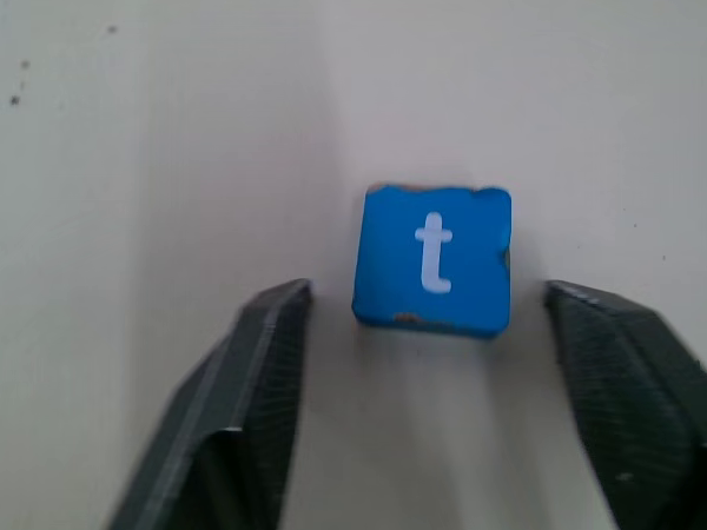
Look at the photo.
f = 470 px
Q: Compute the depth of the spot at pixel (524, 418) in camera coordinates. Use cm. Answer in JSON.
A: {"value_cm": 9.5}
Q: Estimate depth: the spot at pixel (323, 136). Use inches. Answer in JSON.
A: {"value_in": 4.8}
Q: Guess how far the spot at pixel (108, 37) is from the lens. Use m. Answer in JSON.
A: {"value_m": 0.135}
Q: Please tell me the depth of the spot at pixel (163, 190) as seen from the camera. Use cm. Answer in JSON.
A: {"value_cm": 11.7}
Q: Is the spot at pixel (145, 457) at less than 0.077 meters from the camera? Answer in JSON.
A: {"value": true}
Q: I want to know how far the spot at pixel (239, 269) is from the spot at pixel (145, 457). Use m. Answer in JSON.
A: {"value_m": 0.056}
